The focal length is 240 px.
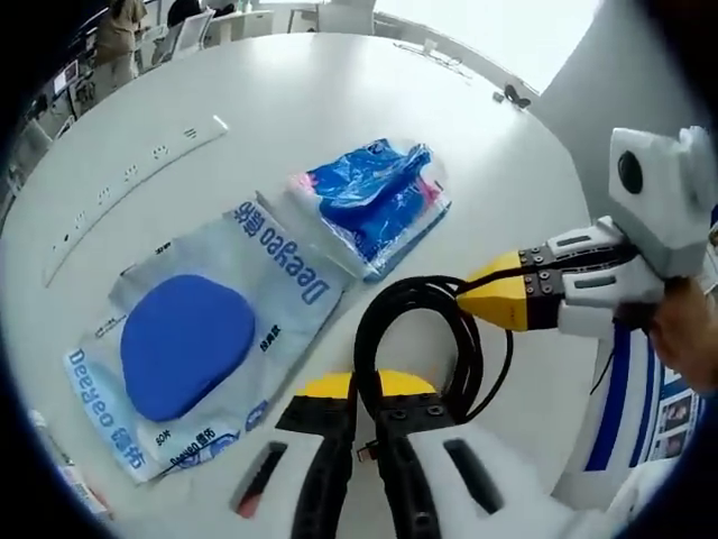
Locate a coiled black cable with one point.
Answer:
[395, 294]

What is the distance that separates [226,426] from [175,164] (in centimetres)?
23.1

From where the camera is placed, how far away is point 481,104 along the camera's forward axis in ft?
1.69

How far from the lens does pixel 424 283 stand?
153mm

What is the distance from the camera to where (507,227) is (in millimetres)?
248

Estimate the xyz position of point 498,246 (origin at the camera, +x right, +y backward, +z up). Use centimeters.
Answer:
(14.4, -22.5, 2.3)

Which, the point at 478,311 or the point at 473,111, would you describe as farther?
the point at 473,111

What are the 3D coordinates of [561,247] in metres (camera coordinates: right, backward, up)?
(0.125, -0.112, 0.013)

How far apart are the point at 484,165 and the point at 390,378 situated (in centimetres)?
33.5

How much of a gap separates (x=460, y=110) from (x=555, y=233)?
12.83 inches

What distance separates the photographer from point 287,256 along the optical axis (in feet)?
0.44

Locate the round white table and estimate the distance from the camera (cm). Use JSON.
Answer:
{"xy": [337, 90], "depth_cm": 29.1}

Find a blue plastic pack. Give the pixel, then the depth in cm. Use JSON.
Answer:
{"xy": [376, 202], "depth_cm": 17.2}

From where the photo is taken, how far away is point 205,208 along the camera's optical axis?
0.501 ft

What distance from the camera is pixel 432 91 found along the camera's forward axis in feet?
1.37

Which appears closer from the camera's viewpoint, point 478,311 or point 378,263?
point 478,311

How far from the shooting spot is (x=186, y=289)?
0.11 meters

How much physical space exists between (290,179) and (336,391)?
0.17 metres

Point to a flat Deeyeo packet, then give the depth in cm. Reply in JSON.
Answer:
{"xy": [224, 326], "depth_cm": 11.5}

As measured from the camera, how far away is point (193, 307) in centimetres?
11.2

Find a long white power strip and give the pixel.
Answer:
(135, 180)
